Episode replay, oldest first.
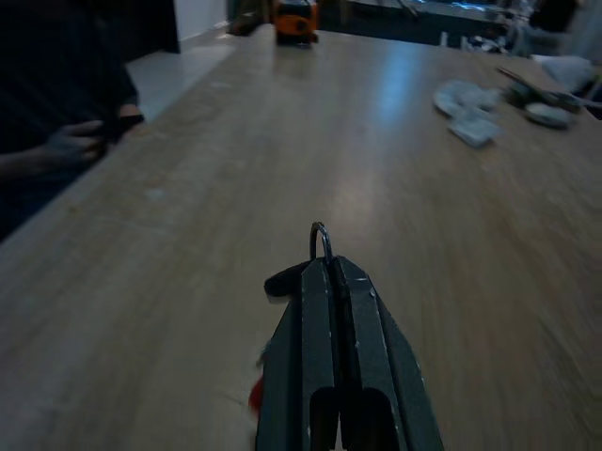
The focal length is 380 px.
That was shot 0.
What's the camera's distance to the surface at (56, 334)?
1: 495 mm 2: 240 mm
2
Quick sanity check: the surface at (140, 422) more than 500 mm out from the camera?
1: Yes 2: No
2
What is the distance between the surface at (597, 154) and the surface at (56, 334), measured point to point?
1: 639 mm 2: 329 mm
1
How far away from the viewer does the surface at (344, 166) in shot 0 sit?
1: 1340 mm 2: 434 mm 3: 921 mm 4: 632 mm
2
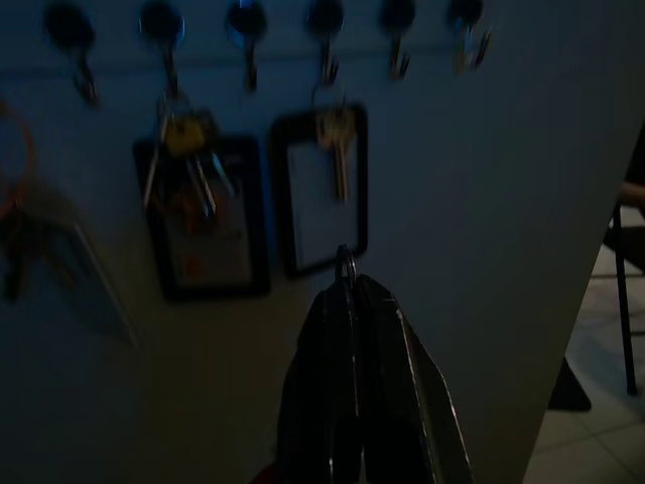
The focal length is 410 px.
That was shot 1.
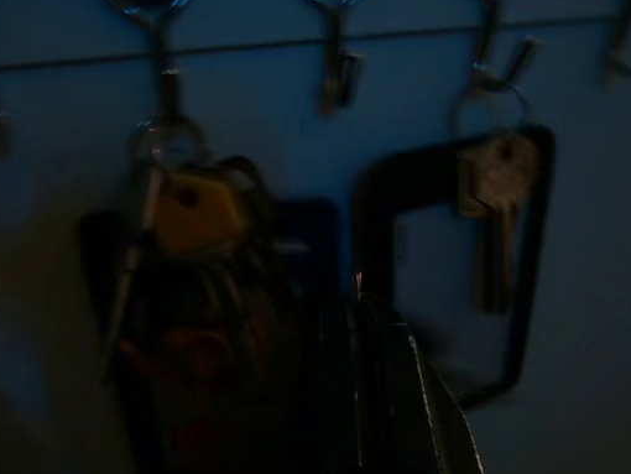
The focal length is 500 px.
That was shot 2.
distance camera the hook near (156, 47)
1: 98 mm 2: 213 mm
1
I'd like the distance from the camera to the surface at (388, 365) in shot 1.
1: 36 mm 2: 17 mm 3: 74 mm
3
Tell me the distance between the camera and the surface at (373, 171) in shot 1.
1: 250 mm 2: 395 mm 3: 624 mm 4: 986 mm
1
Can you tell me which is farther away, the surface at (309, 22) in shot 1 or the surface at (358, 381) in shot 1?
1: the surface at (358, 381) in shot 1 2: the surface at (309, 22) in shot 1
2
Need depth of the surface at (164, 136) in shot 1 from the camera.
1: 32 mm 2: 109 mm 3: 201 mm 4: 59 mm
3
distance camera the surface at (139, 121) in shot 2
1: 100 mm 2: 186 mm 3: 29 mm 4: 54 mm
1
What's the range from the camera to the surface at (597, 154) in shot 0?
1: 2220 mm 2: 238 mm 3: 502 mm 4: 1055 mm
3
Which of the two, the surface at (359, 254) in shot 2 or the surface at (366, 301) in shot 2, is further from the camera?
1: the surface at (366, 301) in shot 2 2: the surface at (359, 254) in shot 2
2
